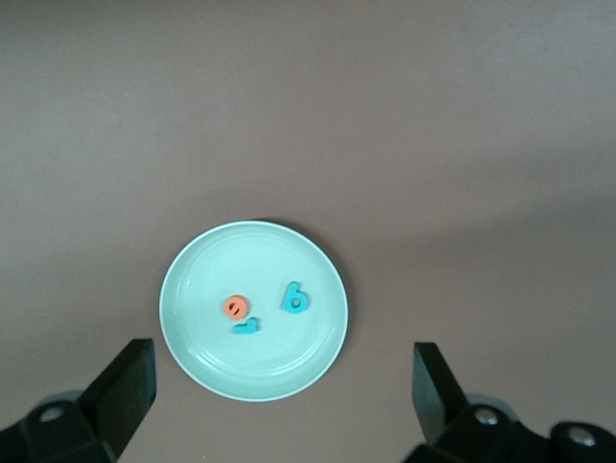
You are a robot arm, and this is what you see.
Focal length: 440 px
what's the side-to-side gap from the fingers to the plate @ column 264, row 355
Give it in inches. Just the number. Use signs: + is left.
1.8
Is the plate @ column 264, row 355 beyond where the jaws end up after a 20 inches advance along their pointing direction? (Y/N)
N
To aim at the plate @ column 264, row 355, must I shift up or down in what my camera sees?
down
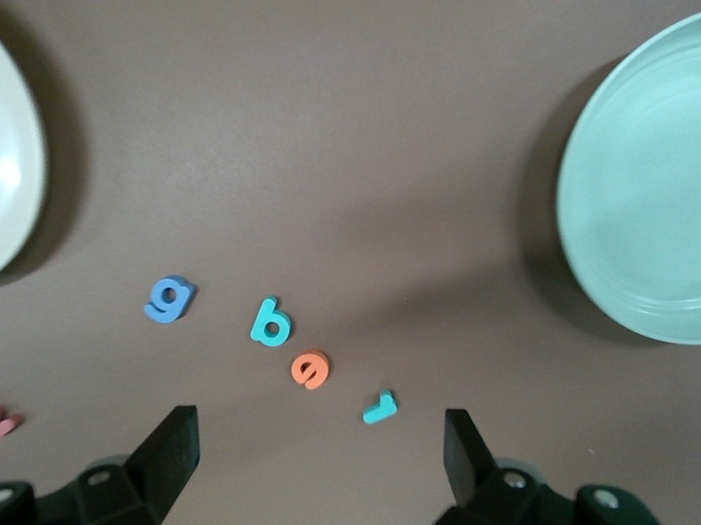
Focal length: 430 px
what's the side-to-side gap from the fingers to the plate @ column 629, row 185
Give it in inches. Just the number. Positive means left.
-7.5
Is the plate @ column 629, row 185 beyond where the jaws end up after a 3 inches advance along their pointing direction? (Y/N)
Y
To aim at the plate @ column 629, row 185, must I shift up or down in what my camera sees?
up
